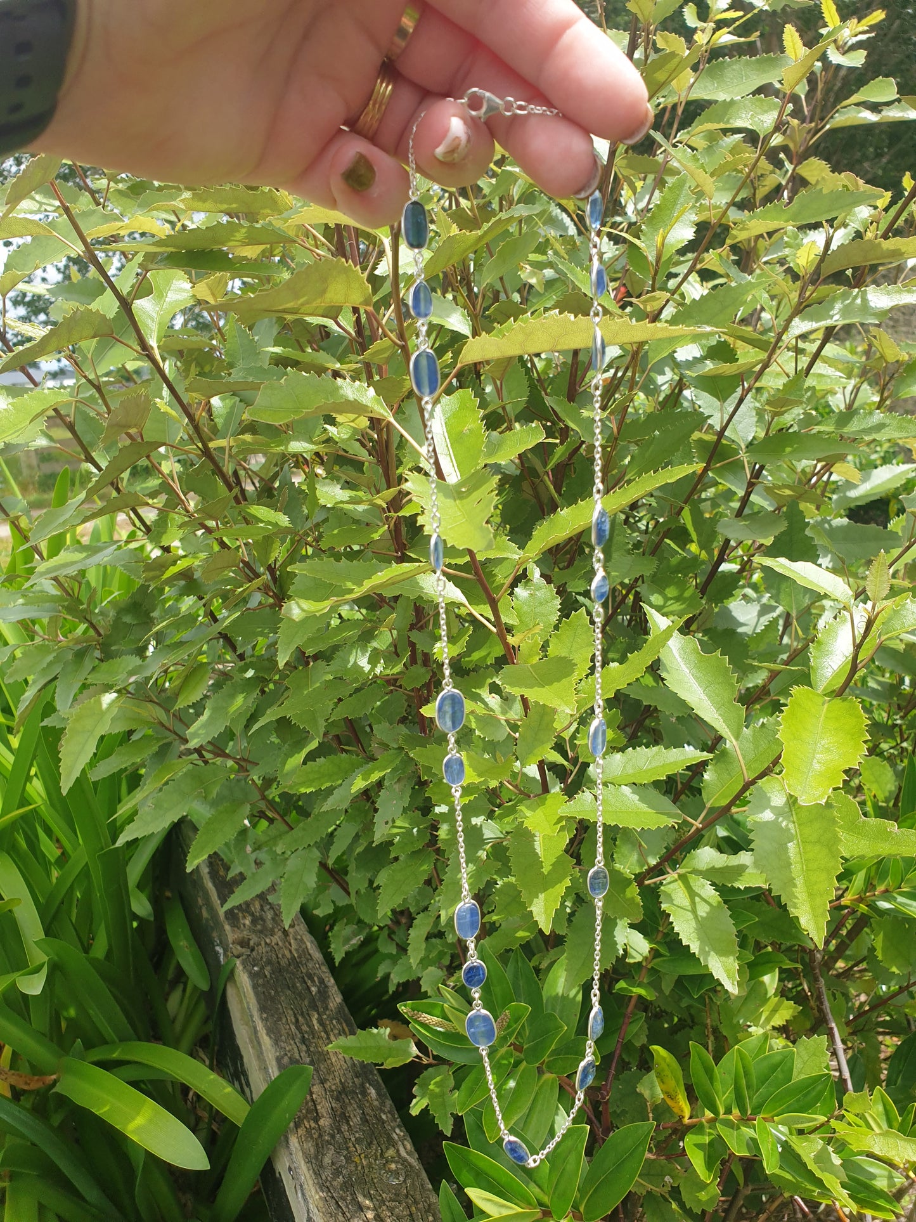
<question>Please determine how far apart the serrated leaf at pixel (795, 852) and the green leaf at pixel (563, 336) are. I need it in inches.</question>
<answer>About 7.1 in</answer>
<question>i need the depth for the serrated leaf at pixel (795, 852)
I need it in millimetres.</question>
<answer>About 399 mm</answer>
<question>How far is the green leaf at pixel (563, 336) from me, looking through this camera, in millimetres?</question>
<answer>About 400 mm</answer>
